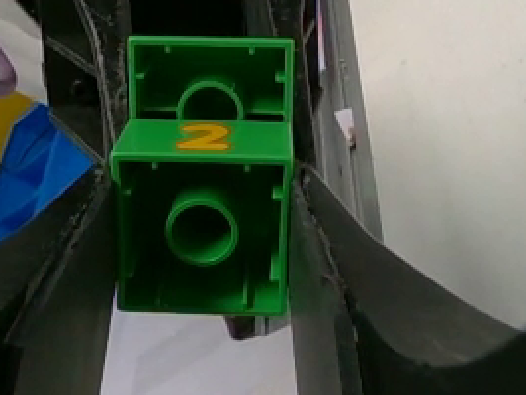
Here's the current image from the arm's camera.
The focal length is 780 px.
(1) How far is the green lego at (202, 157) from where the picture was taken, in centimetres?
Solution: Roughly 13.1 centimetres from the viewpoint.
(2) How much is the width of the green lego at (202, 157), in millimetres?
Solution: About 31 millimetres, judging by the image.
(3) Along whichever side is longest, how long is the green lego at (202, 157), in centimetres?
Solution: Best guess, 5.1 centimetres.
